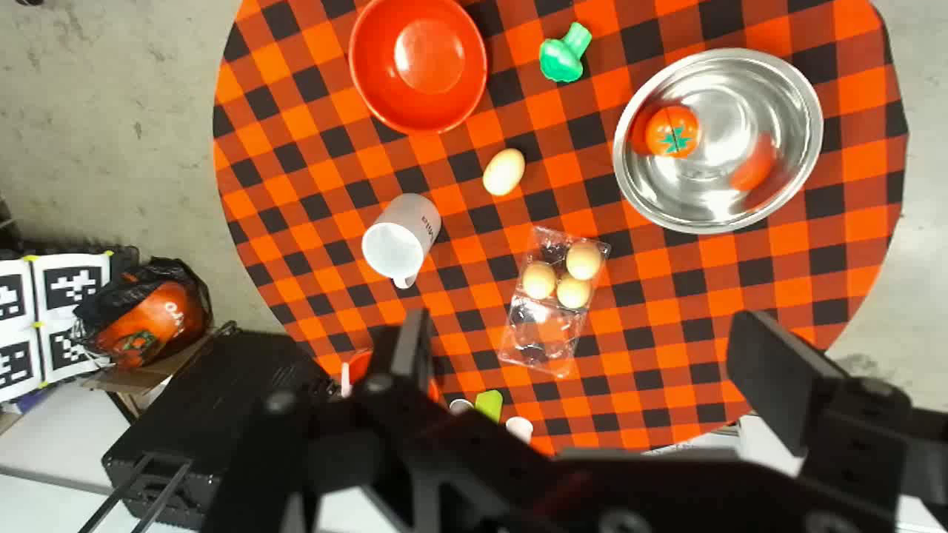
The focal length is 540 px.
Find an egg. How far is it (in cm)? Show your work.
Location: (505, 167)
Edges: (486, 189), (521, 154)
Size in the image = sqrt((521 - 486)**2 + (189 - 154)**2) = 49 px
Real size ~ 6.0 cm
Depth = focal length * real size / size in the image = 540 * 6.0 / 49 = 66.1 cm
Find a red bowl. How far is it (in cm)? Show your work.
Location: (416, 43)
Edges: (350, 66), (486, 66)
Size in the image = 486 - 350 = 136 px
Real size ~ 16.0 cm
Depth = focal length * real size / size in the image = 540 * 16.0 / 136 = 63.5 cm
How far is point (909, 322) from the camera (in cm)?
149.8
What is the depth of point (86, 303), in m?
1.988
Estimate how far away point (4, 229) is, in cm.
212.4
